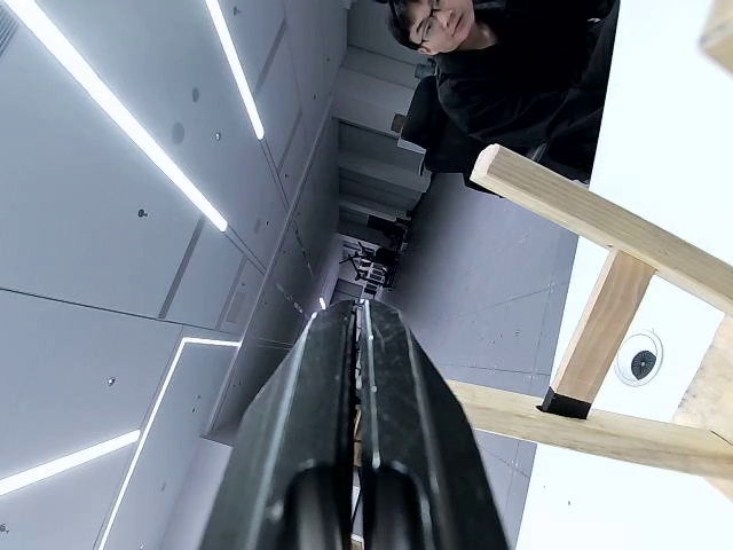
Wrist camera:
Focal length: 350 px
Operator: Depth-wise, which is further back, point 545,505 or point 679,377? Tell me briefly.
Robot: Point 545,505, I'd say.
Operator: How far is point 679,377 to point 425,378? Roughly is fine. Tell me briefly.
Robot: Just about 36 cm.
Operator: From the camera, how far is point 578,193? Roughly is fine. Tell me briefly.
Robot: 15 cm, roughly.
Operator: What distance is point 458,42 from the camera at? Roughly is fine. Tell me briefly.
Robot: Around 92 cm.
